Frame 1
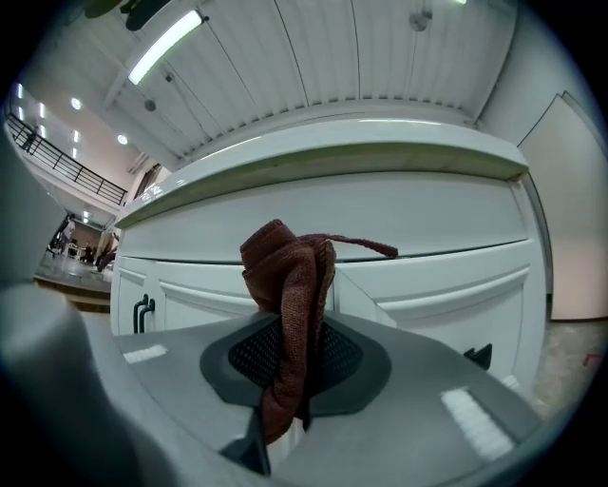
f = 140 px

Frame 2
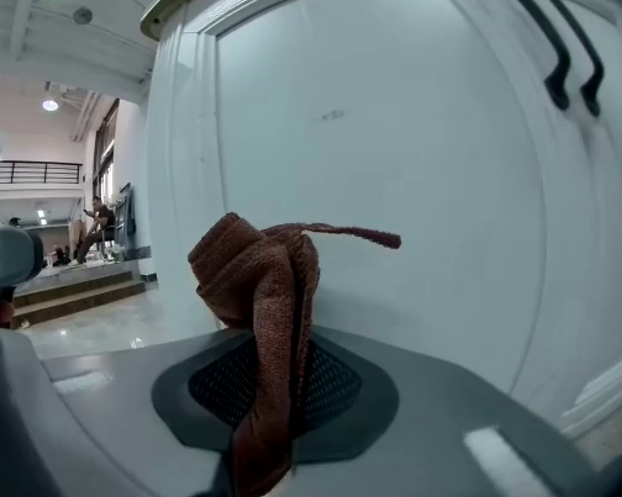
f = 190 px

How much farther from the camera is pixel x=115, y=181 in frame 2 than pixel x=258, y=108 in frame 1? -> 0.490 meters
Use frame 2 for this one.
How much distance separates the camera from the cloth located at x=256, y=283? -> Approx. 0.087 meters
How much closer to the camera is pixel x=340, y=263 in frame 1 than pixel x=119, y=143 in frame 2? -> 1.848 meters
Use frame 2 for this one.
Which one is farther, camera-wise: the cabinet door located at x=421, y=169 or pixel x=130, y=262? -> Pixel x=130, y=262
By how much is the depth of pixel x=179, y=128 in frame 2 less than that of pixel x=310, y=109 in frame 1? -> 1.504 meters
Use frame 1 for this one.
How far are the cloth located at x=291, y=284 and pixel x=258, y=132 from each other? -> Approx. 2.488 meters
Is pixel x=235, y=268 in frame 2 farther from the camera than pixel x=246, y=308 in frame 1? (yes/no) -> No
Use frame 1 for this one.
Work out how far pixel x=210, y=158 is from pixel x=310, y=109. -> Approx. 2.238 meters
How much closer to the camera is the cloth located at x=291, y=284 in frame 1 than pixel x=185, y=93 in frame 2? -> 0.025 meters
